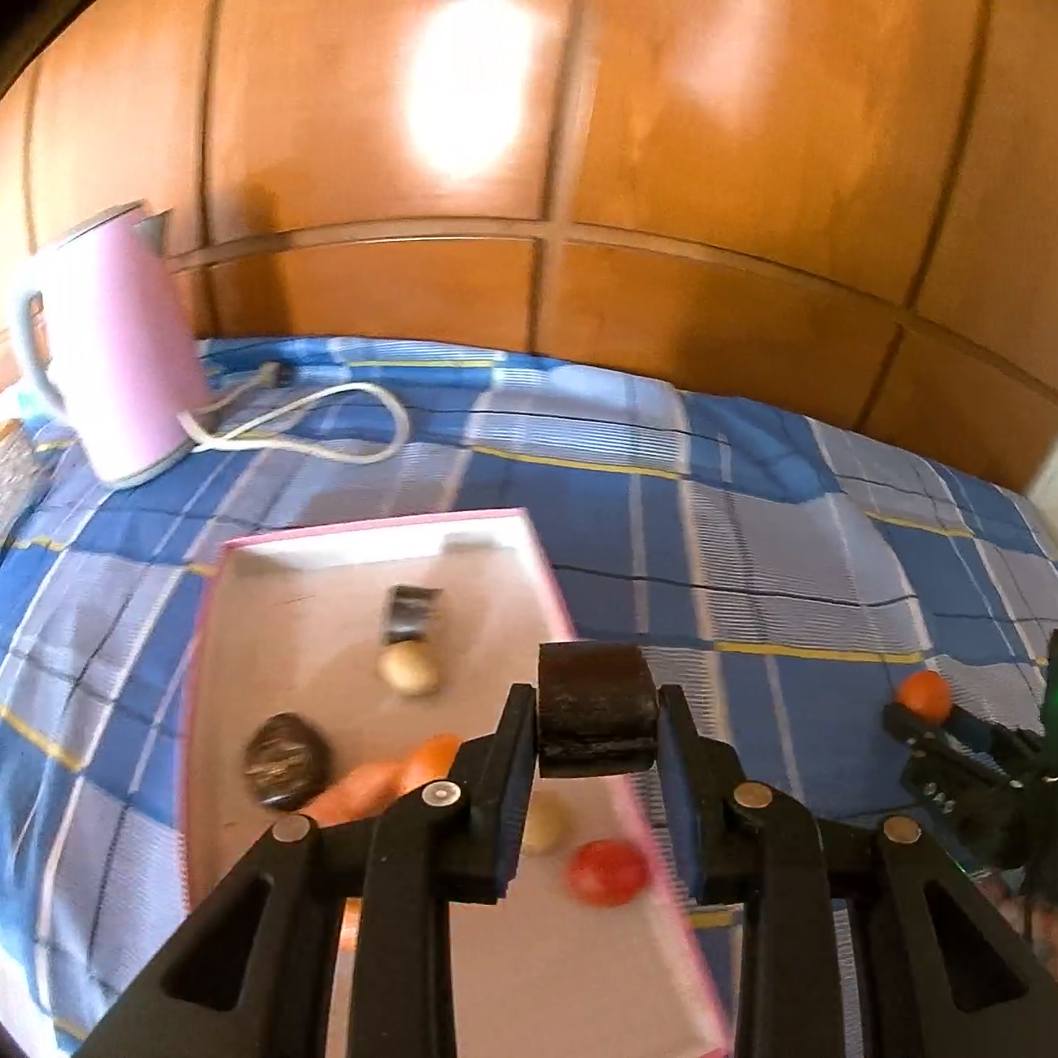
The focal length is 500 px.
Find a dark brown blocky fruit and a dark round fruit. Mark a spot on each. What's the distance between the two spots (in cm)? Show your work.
Dark brown blocky fruit: pixel (596, 706), depth: about 10.3 cm
Dark round fruit: pixel (285, 759), depth: about 16.9 cm
Difference in the image plane: about 13.9 cm
Depth difference = 16.9 - 10.3 = 6.6 cm
Distance = sqrt(difference in the image plane^2 + depth difference^2) = sqrt(13.9^2 + 6.6^2) = 15.4 cm
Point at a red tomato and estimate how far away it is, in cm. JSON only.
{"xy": [608, 873], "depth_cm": 16.6}
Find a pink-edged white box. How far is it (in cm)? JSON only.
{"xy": [403, 538], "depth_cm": 27.9}
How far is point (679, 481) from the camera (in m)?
0.39
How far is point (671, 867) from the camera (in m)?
0.19
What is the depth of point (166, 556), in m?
0.25
